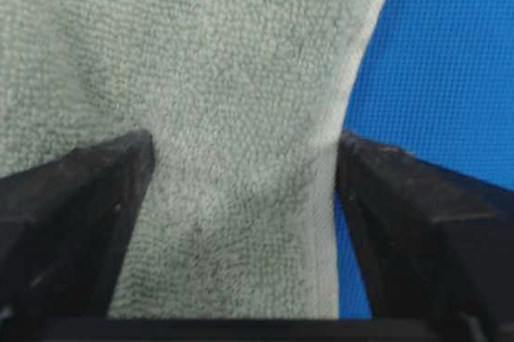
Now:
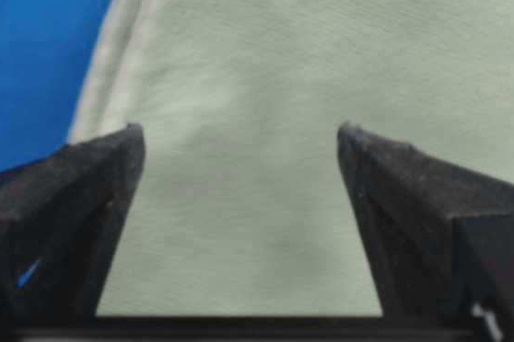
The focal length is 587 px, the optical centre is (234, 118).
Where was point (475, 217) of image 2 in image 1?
on the gripper
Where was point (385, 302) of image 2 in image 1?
on the gripper
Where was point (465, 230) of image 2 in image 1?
on the gripper
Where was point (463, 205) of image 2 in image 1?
on the gripper
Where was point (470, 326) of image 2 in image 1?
on the gripper
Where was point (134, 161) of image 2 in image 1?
on the gripper
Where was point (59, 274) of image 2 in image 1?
on the gripper
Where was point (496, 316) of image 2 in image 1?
on the gripper
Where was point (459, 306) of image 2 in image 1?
on the gripper
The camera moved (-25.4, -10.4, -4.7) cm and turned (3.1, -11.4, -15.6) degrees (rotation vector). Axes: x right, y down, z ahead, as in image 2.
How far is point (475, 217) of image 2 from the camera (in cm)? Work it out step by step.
Match in image 1: it moves with the camera, so can't triangulate
Estimated depth: about 9.3 cm
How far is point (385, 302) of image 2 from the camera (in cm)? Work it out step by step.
Match in image 1: it moves with the camera, so can't triangulate
Estimated depth: about 12.8 cm
